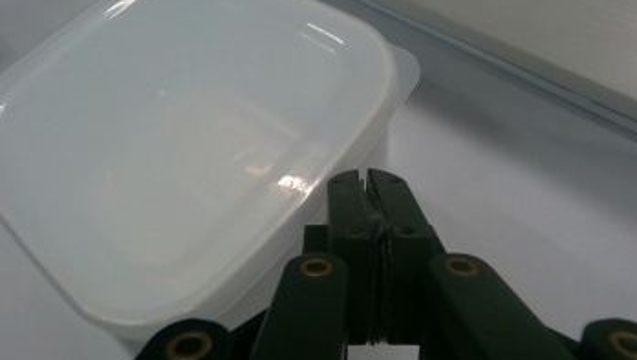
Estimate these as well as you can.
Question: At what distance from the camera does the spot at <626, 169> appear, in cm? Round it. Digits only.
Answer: 15

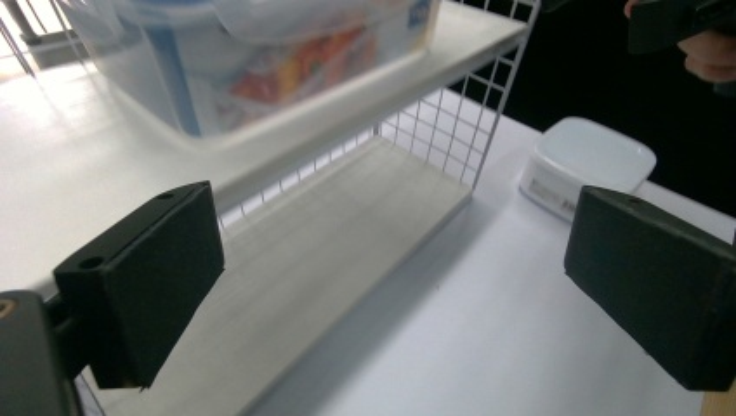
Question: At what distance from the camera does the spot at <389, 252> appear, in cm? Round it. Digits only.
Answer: 37

